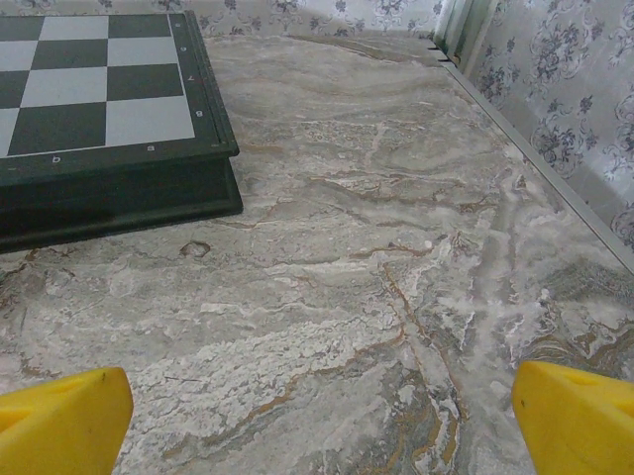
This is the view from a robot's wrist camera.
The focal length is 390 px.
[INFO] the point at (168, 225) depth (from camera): 20.3cm.
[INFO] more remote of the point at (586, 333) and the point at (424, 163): The point at (424, 163).
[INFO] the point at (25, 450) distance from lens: 6.3cm.
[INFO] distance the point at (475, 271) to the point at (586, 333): 5.8cm.
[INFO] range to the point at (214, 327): 16.8cm.
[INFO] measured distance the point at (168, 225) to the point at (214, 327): 6.6cm.
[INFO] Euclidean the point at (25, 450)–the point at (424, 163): 24.7cm.
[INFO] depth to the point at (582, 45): 32.1cm.
